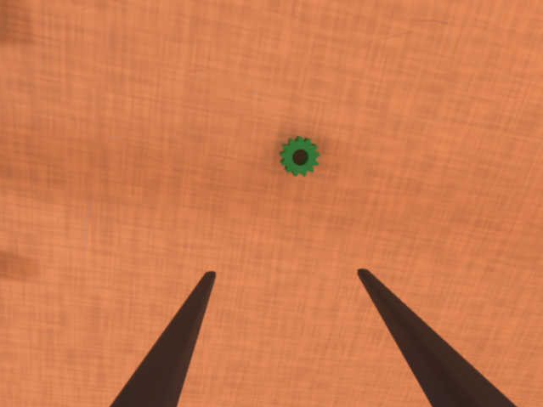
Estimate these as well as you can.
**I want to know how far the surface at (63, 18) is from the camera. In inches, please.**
The estimated depth of the surface at (63, 18) from the camera is 8.6 inches.

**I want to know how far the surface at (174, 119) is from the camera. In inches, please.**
The estimated depth of the surface at (174, 119) from the camera is 9.5 inches.

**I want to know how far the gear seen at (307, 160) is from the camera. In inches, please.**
The estimated depth of the gear seen at (307, 160) from the camera is 9.5 inches.

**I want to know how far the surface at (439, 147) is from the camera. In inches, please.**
The estimated depth of the surface at (439, 147) from the camera is 10.2 inches.

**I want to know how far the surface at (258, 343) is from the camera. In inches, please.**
The estimated depth of the surface at (258, 343) from the camera is 11.9 inches.

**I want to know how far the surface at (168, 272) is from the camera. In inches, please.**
The estimated depth of the surface at (168, 272) from the camera is 10.9 inches.

